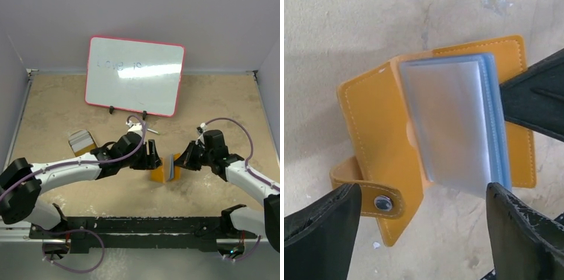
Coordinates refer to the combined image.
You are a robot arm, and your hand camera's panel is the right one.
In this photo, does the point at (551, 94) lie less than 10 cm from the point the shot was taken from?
No.
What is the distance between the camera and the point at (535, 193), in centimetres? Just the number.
34.1
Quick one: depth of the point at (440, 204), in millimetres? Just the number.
276
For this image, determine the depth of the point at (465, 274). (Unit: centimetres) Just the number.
30.3
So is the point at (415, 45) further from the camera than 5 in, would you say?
Yes.
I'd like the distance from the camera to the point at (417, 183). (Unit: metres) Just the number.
0.213
